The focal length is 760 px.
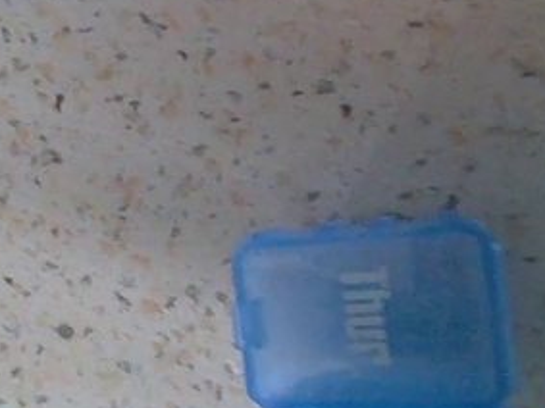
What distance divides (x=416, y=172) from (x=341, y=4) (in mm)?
33

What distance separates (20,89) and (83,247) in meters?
0.037

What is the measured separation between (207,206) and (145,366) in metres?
0.035

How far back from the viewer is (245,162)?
144 mm

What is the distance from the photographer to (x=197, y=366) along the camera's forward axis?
0.148 meters

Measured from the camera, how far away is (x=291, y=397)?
12.4cm

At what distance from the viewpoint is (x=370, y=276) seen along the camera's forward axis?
0.386 ft

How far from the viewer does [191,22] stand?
0.146 m

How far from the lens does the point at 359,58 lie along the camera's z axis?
13.8cm

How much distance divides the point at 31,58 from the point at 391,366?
9.6cm

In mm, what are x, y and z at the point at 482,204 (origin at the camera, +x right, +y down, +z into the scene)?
(35, 0, 133)

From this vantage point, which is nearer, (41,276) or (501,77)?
(501,77)

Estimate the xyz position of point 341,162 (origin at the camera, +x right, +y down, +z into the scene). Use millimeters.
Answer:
(12, -8, 139)

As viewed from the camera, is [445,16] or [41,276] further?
[41,276]

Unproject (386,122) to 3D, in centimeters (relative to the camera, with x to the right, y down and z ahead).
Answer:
(2.0, -1.5, 13.7)

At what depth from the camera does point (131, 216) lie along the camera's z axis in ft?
0.494

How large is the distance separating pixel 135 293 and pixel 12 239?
31mm

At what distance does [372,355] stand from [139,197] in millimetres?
57

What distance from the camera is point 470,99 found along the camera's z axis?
133 mm

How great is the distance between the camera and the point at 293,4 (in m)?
0.140

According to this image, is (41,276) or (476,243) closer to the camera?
(476,243)
